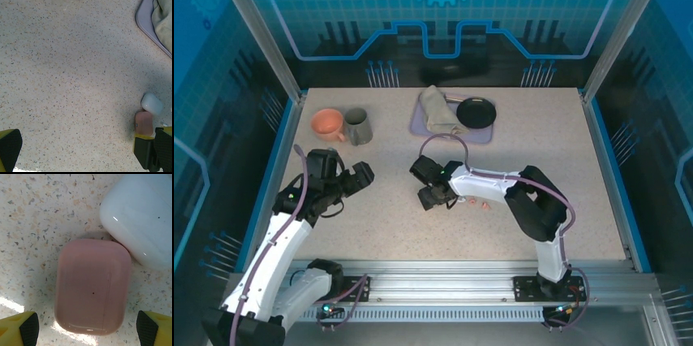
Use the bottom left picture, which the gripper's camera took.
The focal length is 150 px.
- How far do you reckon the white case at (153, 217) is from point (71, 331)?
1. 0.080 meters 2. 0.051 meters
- 1. 0.080 meters
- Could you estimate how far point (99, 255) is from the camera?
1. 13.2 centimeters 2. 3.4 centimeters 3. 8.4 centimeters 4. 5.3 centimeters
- 3. 8.4 centimeters
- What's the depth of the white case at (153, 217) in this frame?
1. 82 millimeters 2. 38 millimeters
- 1. 82 millimeters
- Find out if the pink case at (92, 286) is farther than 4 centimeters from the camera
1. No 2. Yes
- 2. Yes
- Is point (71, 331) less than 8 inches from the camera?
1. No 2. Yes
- 2. Yes
